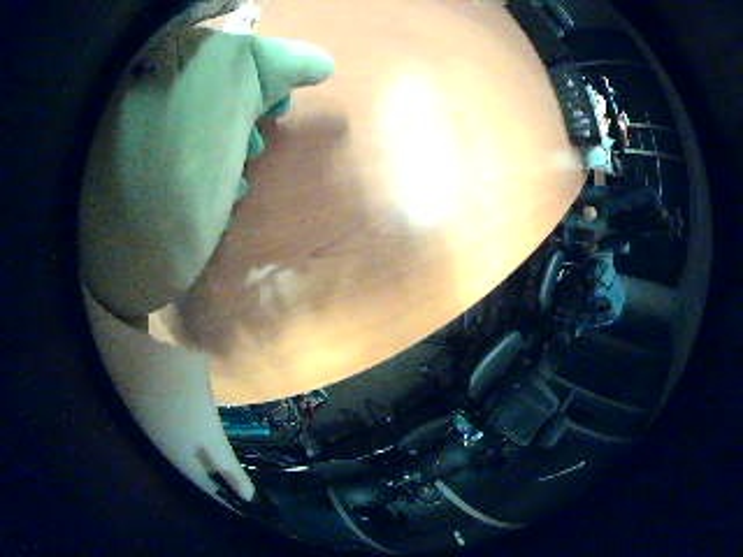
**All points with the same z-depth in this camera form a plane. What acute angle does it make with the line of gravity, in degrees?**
62 deg

